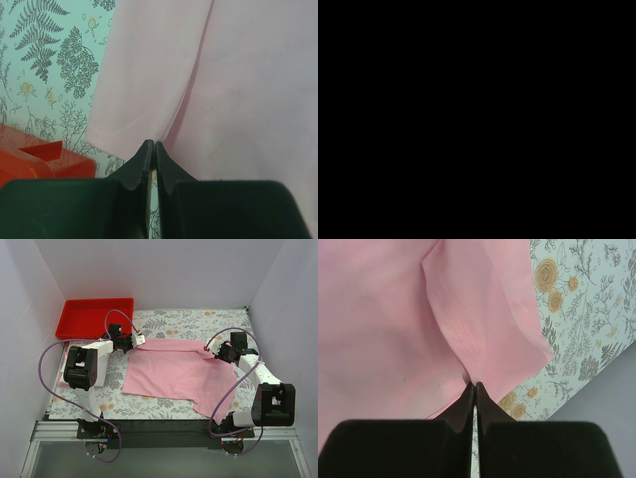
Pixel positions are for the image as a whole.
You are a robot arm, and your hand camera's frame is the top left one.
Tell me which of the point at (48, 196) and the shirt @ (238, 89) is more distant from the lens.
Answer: The shirt @ (238, 89).
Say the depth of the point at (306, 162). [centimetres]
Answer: 13.6 centimetres.
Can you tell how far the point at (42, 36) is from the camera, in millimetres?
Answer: 227 millimetres.
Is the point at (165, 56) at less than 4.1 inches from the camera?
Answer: No.
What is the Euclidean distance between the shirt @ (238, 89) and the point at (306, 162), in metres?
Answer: 0.069 metres.
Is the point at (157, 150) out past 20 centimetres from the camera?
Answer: No.
